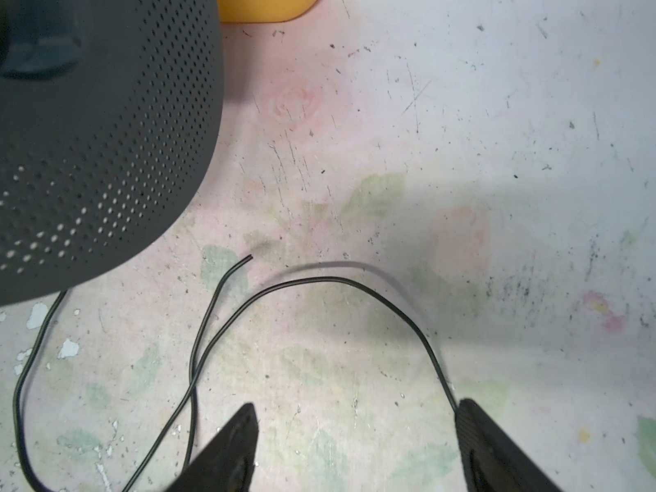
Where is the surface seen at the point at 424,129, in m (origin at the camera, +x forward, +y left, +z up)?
(0.193, -0.069, 0.077)

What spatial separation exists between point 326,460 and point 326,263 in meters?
0.118

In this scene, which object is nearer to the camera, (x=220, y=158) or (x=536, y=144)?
(x=536, y=144)

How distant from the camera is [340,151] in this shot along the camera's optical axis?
202 millimetres

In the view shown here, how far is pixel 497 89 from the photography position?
7.37 inches

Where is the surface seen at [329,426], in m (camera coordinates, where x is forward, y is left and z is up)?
(0.175, -0.002, -0.109)

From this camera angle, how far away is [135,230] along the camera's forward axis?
153mm

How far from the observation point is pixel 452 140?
188 millimetres

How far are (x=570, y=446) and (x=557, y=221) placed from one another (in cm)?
12.8

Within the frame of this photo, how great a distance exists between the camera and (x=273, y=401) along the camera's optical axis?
18.5 centimetres

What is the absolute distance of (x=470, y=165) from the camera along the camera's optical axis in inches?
7.20

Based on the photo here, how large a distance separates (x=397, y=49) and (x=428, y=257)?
0.146m

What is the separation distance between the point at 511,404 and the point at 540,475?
4.90 inches

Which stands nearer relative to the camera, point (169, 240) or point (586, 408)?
point (586, 408)

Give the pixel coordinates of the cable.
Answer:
[328, 279]

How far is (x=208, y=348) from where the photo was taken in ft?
0.618

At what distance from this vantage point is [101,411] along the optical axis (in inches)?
8.18

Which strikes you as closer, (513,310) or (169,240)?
(513,310)
